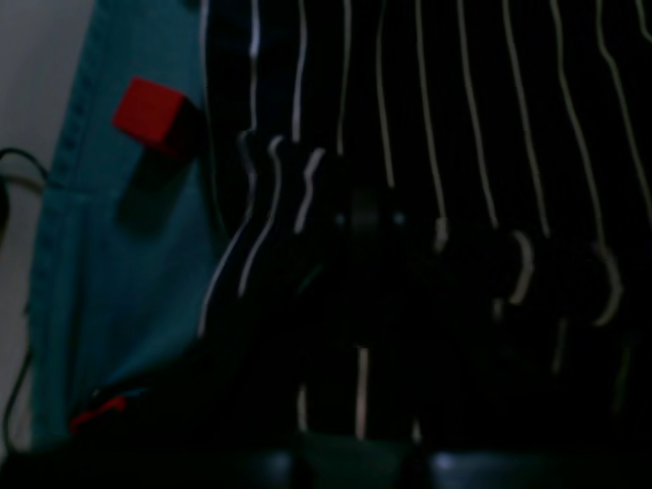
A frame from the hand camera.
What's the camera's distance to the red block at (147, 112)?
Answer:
204mm
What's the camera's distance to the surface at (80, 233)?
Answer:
222mm
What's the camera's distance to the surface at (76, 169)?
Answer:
231mm
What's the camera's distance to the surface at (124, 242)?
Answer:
223mm
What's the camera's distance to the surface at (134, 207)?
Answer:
226mm
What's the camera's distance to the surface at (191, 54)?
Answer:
238mm
